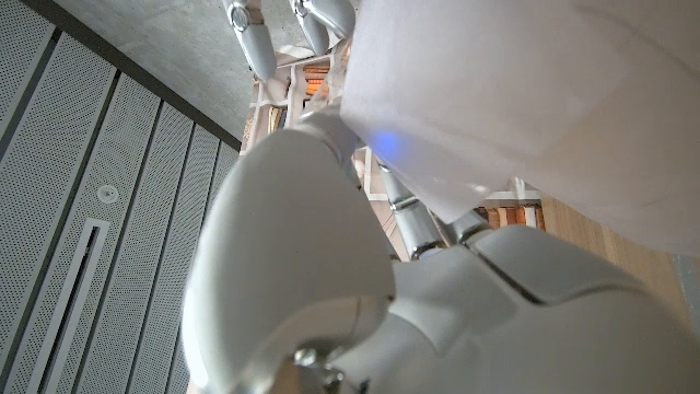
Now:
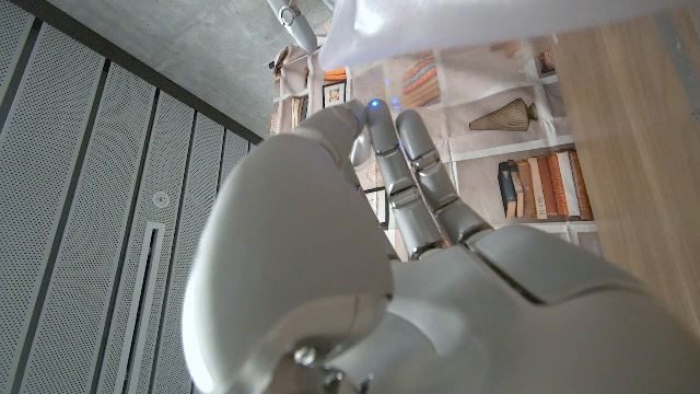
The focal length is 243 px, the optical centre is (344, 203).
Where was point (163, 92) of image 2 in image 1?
[125, 75]
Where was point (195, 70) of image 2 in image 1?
[165, 57]
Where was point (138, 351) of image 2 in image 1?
[56, 370]
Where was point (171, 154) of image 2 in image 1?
[126, 144]
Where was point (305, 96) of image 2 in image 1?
[284, 107]
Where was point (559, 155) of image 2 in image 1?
[526, 209]
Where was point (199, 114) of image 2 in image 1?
[166, 104]
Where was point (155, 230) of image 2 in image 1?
[96, 228]
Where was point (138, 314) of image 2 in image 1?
[62, 326]
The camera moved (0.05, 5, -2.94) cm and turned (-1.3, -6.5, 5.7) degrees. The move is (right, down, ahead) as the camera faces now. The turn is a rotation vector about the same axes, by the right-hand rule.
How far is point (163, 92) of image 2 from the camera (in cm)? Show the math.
In image 1: (125, 75)
Lens distortion: small, but non-square pixels can throw off triangulation
Depth by eye ≈ 126.1 cm
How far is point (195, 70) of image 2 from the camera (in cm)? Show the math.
In image 1: (165, 57)
Lens distortion: small, but non-square pixels can throw off triangulation
Depth by eye ≈ 124.5 cm
